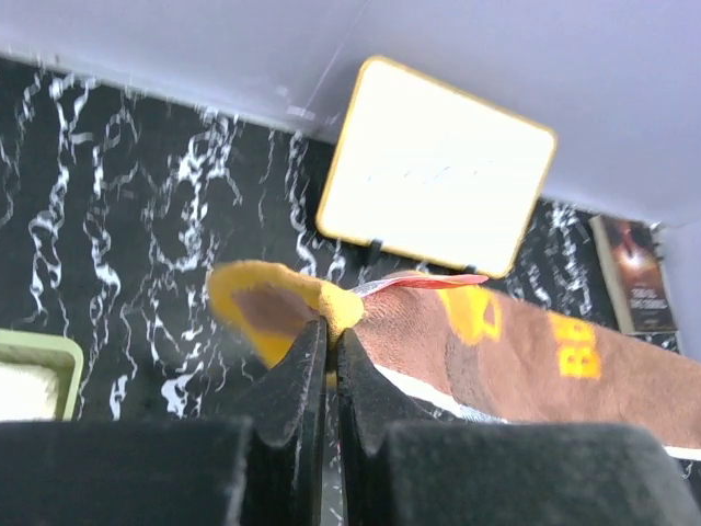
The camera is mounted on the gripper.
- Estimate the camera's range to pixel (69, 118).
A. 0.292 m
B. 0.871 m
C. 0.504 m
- C.
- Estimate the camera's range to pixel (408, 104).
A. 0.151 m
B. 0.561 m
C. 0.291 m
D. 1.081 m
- B.
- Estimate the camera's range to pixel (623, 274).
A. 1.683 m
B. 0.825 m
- B.
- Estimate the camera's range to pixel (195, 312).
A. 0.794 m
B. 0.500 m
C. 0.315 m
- B.
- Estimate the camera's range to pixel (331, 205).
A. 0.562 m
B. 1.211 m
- A.
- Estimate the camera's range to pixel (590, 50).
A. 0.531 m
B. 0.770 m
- A.
